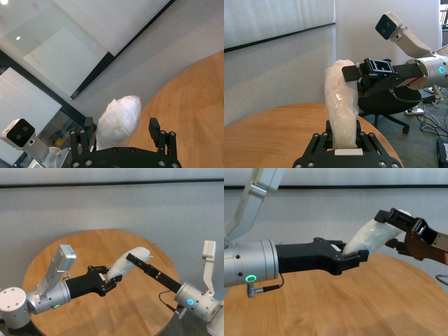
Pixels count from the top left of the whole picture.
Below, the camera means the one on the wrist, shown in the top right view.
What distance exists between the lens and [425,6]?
3.096ft

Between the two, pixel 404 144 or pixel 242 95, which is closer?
pixel 242 95

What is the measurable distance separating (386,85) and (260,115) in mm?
486

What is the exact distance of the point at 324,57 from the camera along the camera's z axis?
1.082 metres

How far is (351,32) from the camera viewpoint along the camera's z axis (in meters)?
1.148

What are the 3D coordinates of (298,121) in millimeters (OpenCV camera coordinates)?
(-123, 124, 468)

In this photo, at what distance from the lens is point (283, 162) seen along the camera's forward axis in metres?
0.340

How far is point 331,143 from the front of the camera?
140mm

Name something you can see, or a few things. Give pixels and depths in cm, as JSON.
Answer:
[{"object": "black office chair", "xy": [389, 104], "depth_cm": 90.0}]

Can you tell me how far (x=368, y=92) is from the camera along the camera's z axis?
0.227 metres

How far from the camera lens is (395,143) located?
4.069ft

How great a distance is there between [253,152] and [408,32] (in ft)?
1.579

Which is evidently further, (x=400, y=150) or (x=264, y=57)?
(x=400, y=150)

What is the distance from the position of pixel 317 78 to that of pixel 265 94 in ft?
1.491

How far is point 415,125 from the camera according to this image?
140.5cm

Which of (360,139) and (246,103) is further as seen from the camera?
(246,103)

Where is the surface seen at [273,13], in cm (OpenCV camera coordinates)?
(-26.1, -30.6, 58.0)

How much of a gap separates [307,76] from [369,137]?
2.643 ft
